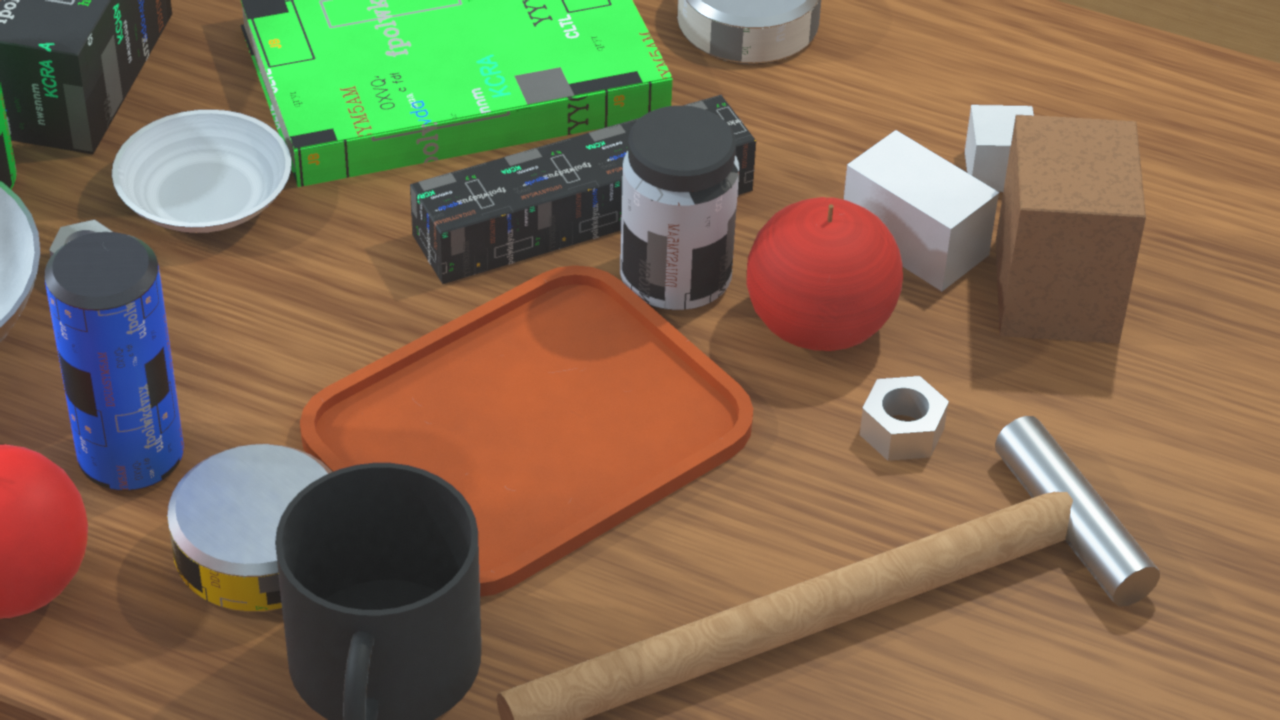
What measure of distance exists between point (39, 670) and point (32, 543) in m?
0.066

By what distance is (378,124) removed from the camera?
59.89 inches

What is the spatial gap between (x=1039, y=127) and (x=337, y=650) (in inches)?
18.81

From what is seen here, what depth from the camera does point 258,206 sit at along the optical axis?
1.478 m

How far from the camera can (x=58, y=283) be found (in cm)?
127.2

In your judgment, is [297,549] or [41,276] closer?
[297,549]

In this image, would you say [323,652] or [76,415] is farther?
[76,415]

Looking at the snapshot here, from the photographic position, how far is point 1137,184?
1403 millimetres

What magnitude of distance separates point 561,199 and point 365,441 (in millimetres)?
181

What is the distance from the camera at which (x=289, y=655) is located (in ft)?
4.150

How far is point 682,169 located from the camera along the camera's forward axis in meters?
1.390

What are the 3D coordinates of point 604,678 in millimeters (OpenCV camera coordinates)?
(-16, 147, 1254)

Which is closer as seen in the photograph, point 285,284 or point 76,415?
point 76,415

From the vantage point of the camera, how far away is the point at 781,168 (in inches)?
60.84

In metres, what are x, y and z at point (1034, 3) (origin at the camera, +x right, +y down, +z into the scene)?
(0.240, -0.217, 1.658)

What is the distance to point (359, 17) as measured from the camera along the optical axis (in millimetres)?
1588

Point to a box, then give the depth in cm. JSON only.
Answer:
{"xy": [1069, 228], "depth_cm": 139.5}

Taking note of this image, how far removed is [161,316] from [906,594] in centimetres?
38.1
